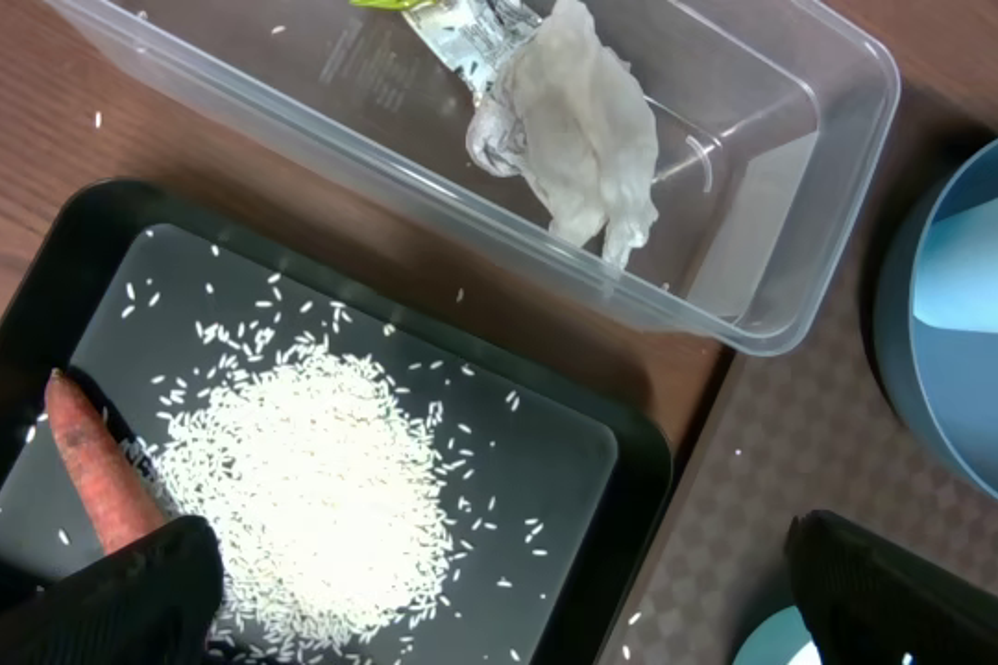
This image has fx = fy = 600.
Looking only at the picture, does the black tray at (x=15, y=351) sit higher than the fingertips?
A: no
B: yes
B: yes
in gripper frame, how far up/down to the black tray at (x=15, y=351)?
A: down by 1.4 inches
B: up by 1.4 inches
A: down by 1.4 inches
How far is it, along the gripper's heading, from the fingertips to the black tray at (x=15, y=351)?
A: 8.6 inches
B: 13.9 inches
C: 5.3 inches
C: 5.3 inches
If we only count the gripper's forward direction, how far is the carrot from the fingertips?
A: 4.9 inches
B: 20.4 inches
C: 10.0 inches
A: 4.9 inches
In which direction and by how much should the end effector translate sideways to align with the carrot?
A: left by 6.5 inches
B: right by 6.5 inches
A: left by 6.5 inches
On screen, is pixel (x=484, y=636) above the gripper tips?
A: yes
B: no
B: no
